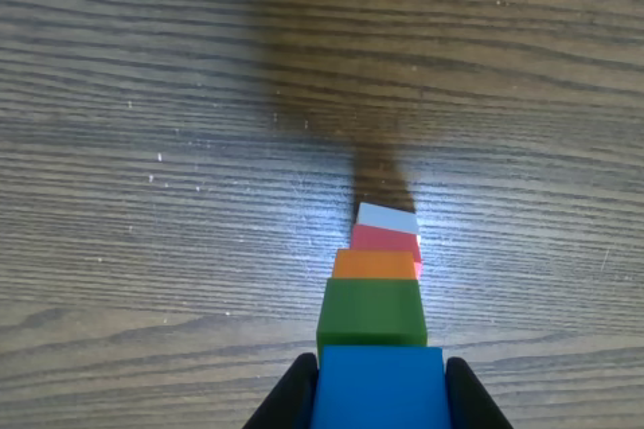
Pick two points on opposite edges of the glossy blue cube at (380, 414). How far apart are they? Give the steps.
Physical size ≈ 2.4 cm
Edge pixels: (313, 414), (448, 414)
Apparent size = 448 - 313 = 135 px
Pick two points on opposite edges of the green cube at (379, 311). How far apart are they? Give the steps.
Physical size ≈ 2.5 cm
Edge pixels: (321, 317), (421, 307)
Apparent size = √((421 - 321)² + (317 - 307)²) = 100 px
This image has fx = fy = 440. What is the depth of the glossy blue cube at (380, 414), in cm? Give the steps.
Depth = focal length × physical size / apparent size = 440 × 2.4 / 135 = 7.8 cm
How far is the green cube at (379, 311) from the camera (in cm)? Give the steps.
Depth = focal length × physical size / apparent size = 440 × 2.5 / 100 = 11.0 cm
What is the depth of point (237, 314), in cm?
22.1
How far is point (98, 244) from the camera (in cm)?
20.5
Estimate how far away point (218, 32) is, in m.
0.17
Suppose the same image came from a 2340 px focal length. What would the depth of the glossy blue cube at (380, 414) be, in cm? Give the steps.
Depth = focal length × physical size / apparent size = 2340 × 2.4 / 135 = 41.6 cm
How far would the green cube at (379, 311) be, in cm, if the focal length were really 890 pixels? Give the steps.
Depth = focal length × physical size / apparent size = 890 × 2.5 / 100 = 22.2 cm
